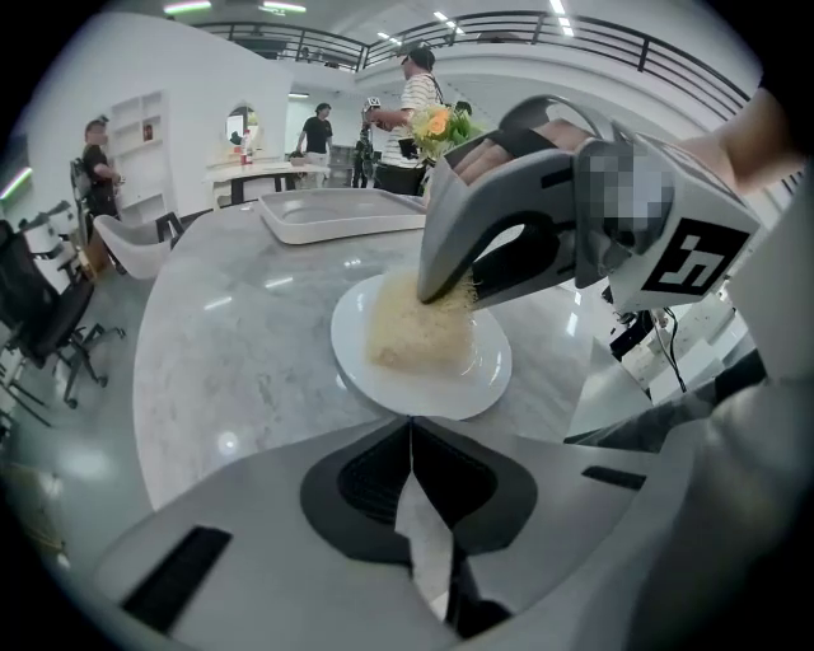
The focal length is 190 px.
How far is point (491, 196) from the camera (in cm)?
6.4
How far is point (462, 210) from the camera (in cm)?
7.2
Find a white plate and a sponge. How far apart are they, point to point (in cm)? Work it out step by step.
White plate: pixel (467, 394), depth ≈ 12.1 cm
Sponge: pixel (411, 336), depth ≈ 11.6 cm
Difference across the image ≈ 5.5 cm
Depth difference = 12.1 − 11.6 = 0.5 cm
Distance = √(difference across the image² + depth difference²) = √(5.5² + 0.5²) = 5.5 cm
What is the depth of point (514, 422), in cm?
12.0
